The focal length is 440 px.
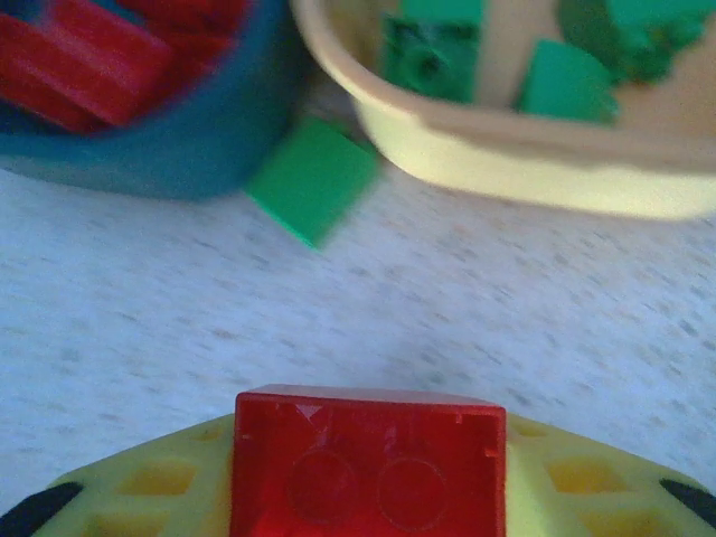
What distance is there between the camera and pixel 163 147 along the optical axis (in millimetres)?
113

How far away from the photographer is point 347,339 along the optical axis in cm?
15.6

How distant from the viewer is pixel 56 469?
0.161 m

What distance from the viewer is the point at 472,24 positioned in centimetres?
14.5

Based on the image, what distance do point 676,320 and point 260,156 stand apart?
0.496 ft

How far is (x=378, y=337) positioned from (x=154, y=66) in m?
0.117

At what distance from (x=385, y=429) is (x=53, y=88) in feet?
0.532

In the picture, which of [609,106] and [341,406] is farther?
[609,106]

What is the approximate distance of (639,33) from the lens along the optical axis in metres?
0.129

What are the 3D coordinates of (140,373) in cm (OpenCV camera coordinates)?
(-8.3, 3.8, 16.4)

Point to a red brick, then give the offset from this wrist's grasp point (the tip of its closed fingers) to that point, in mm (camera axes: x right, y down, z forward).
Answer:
[368, 453], offset (0, -6, -24)

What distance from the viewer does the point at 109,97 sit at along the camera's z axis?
0.140 m

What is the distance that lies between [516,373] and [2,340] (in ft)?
0.653

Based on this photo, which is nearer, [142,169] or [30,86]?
[142,169]

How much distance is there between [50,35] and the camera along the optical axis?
0.486ft

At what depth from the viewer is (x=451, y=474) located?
0.224ft

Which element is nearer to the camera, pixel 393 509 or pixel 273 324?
pixel 393 509

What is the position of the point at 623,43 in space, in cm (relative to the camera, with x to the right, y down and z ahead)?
(7.9, -6.9, 13.0)
